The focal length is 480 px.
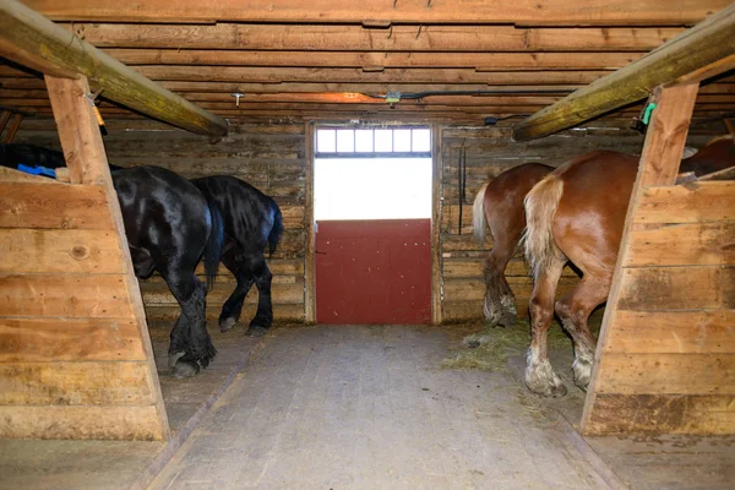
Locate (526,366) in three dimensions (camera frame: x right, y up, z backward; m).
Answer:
(1.36, -1.04, -4.13)

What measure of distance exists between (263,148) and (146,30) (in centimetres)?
343

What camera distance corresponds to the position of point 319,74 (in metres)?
3.96

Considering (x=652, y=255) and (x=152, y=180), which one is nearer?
(x=652, y=255)

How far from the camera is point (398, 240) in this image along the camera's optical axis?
21.2 ft

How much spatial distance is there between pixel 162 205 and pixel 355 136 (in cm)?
322

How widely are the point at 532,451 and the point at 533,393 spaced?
0.98 metres

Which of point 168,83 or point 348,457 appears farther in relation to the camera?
point 168,83

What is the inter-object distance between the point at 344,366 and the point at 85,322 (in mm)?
2366

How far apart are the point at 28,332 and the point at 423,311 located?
4.64 meters

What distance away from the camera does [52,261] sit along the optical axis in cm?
274

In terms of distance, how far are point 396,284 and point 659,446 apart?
13.1 ft

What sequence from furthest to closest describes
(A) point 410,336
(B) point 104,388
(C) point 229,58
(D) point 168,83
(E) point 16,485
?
(A) point 410,336 > (D) point 168,83 > (C) point 229,58 > (B) point 104,388 > (E) point 16,485

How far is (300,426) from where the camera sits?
3207 millimetres

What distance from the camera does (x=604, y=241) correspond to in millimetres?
3441

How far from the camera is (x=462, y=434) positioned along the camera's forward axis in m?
3.10

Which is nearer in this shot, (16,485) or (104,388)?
(16,485)

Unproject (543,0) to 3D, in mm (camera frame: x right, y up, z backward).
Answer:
(949, 1319, -2604)

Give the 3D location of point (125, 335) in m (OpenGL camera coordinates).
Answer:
(-1.39, -0.52, -2.77)

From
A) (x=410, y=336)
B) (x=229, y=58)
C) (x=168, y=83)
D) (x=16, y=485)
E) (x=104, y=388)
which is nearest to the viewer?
(x=16, y=485)

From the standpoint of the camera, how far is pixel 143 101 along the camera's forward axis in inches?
155

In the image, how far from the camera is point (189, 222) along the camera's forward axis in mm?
4102

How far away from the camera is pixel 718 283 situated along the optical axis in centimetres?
285
